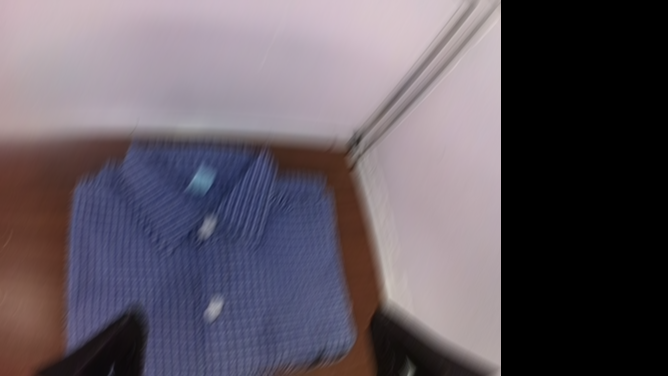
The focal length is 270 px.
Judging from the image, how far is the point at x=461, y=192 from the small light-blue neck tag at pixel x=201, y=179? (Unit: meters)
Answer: 0.308 m
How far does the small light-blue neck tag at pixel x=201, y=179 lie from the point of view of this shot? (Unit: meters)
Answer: 0.266 m
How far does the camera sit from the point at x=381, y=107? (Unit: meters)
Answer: 0.366 m
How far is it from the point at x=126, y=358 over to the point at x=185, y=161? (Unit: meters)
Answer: 0.223 m
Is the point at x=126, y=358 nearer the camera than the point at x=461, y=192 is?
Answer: yep
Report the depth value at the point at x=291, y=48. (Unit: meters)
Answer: 0.270 m
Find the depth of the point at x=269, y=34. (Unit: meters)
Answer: 0.252 m
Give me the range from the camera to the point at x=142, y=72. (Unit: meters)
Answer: 0.269 m
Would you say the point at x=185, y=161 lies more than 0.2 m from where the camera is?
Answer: yep
